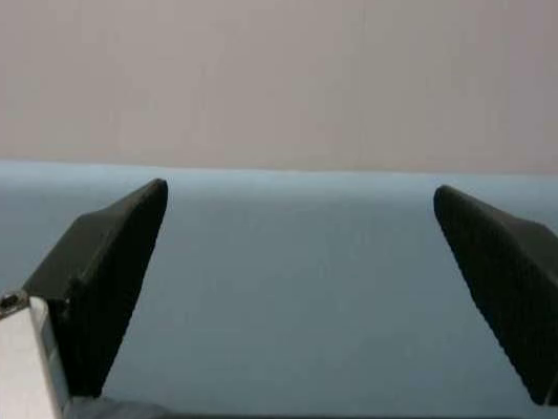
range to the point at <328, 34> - 448 mm
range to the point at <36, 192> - 385 mm
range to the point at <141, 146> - 486 mm
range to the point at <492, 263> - 98 mm
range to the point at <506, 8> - 425 mm
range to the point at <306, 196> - 351 mm
